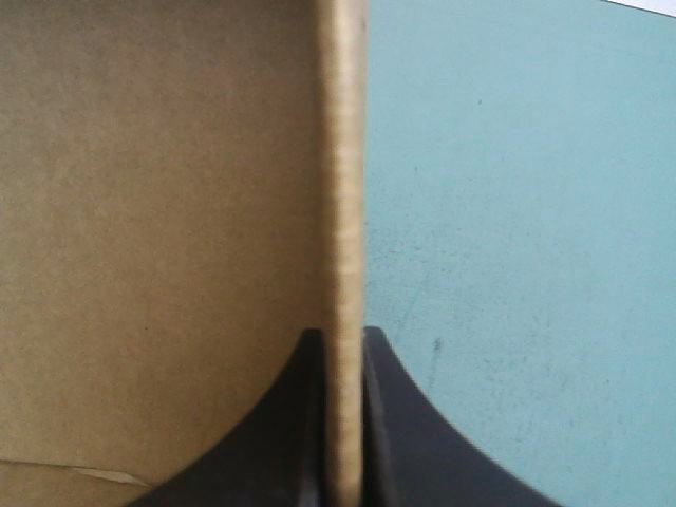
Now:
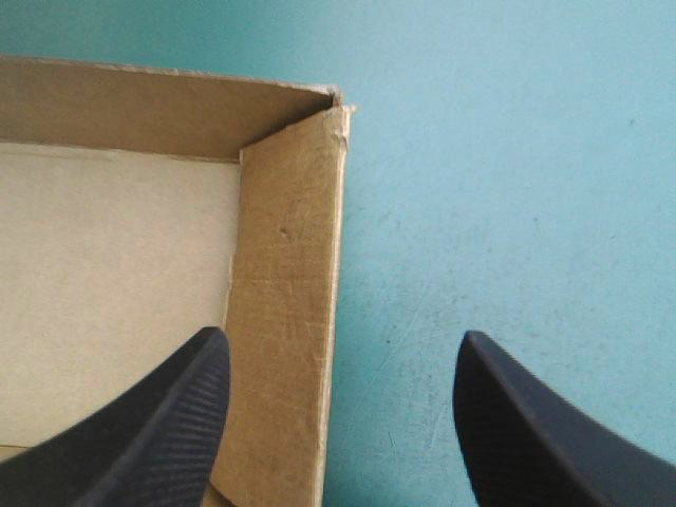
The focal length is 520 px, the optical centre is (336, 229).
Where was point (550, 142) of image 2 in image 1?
[430, 109]
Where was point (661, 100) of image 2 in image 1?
[508, 80]
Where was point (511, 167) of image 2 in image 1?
[403, 127]
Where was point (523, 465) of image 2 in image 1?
on the gripper
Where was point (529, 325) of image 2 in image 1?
[420, 239]
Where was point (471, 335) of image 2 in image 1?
on the gripper
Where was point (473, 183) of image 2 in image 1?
[376, 139]
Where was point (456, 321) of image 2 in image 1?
[366, 238]
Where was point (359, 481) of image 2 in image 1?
hidden
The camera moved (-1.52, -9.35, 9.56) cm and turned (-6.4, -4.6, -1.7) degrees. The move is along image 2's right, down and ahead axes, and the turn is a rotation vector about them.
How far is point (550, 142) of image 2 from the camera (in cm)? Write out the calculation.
In image 1: (430, 109)
Lens distortion: small
With the camera's turn undone = (430, 109) rotated by (6.4, 4.6, 1.7) degrees = (482, 47)
Parallax in y = 47 − 142 = -95 px
Pixels from centre = 47 − 229 = -182 px
Depth = (focal length × move down − pixels from centre × move ahead) / parallax = (520 × (-9.35) − (-182) × 9.56) / (-95) = (-4862 − (-1739.92)) / (-95) = -3122.08 / (-95) = 32.9 cm
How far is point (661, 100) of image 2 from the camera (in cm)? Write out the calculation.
In image 1: (508, 80)
Lens distortion: small
With the camera's turn undone = (508, 80) rotated by (6.4, 4.6, 1.7) degrees = (569, 15)
Parallax in x = 569 − 661 = -92 px
Pixels from centre = 569 − 336 = 233 px
Depth = (focal length × move right − pixels from centre × move ahead) / parallax = (520 × (-1.52) − 233 × 9.56) / (-92) = (-790.4 − 2227.48) / (-92) = -3017.88 / (-92) = 32.8 cm
